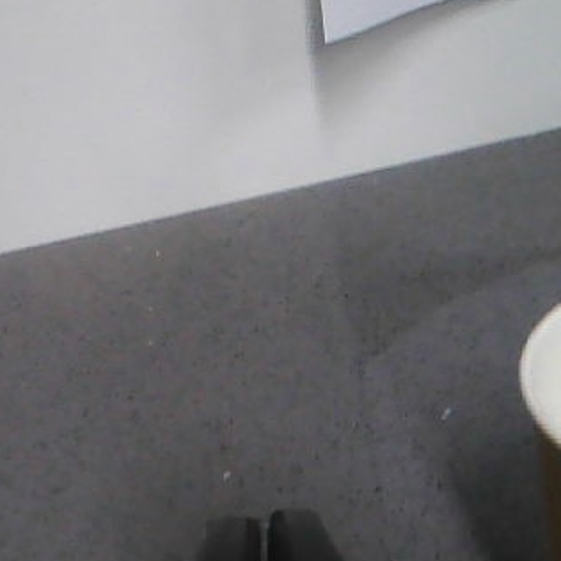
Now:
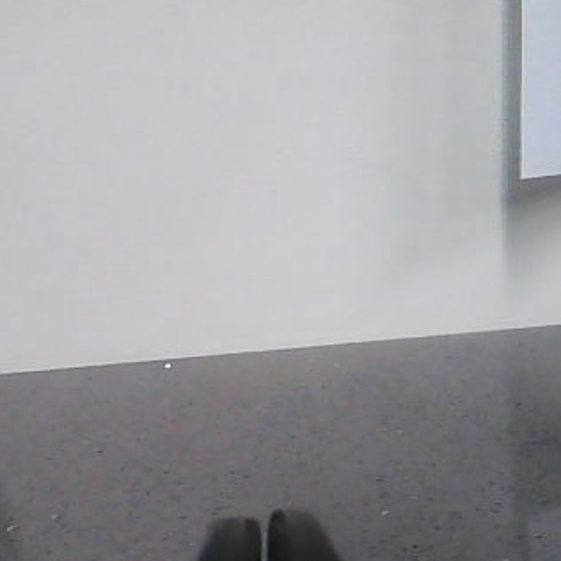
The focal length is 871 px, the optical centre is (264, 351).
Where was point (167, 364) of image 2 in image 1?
out of view
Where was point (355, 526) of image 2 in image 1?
[199, 499]
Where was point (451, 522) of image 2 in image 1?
[293, 480]
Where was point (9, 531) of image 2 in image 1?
out of view
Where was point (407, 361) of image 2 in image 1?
[230, 240]
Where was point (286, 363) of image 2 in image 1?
[103, 254]
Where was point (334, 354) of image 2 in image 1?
[153, 236]
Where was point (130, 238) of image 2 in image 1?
out of view
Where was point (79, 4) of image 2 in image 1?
out of view
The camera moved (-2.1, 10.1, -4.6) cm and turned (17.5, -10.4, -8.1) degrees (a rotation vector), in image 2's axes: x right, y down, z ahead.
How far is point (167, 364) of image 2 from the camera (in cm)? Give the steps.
Match in image 1: out of view, so can't triangulate
Depth ≈ 66.6 cm
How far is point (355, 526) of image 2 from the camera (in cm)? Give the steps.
Match in image 1: (199, 499)
Lens distortion: small
With the camera's turn undone = (199, 499) rotated by (-17.5, 10.4, 8.1) degrees = (317, 797)
Disparity in y = 797 - 526 = 271 px
Pixels from centre = 797 - 351 = 446 px
Depth = (focal length · move down - pixels from centre · move ahead) / disparity = (871 · 10.1 - 446 · (-4.6)) / 271 = (8797.1 - (-2051.6)) / 271 = 10848.7 / 271 = 40.0 cm
